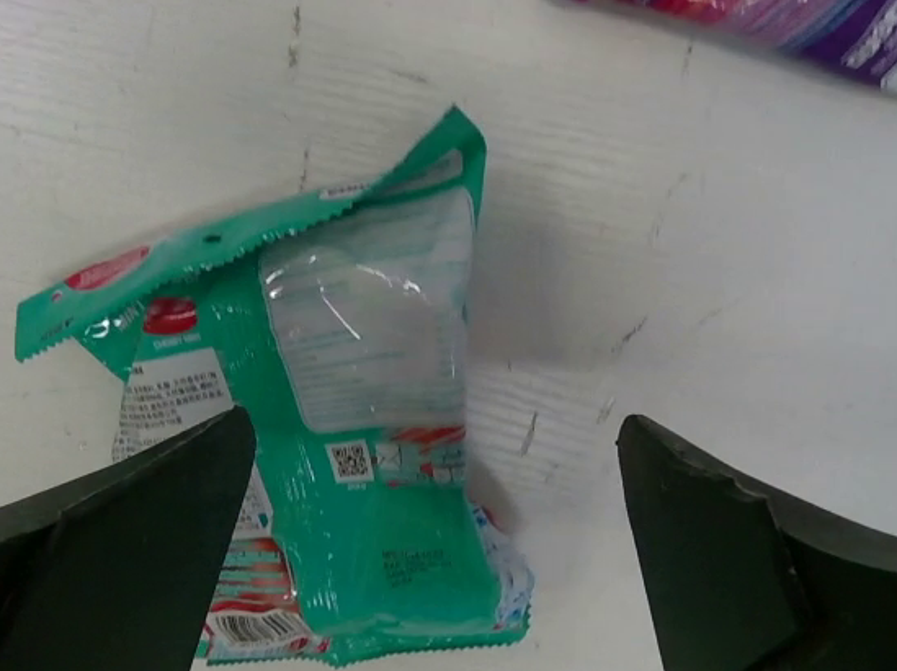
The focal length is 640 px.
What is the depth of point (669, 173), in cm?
18.0
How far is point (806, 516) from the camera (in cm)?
8.7
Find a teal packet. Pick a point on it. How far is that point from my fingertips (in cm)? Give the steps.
Where the fingertips would meet: pixel (433, 427), depth ≈ 14.9 cm
Teal packet: pixel (309, 309), depth ≈ 16.5 cm
Forward = object depth - fingertip depth = 16.5 - 14.9 = 1.6 cm
Right of the fingertips ≈ -3.3 cm
Down from the fingertips ≈ -2.9 cm
Distance = √(forward² + right² + down²) = √(1.6² + (-3.3)² + (-2.9)²) = 4.7 cm
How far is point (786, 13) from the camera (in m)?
0.149
